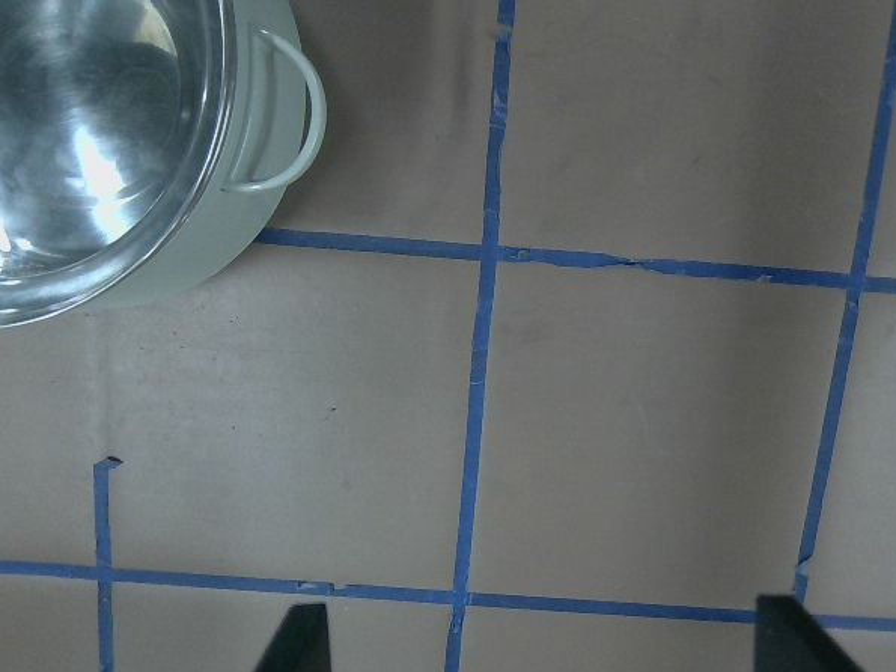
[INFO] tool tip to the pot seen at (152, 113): 0.350 metres.
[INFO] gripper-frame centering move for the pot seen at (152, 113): 0.193 metres to the left; 0.167 metres up.
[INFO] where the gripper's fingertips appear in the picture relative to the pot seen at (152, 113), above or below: Below.
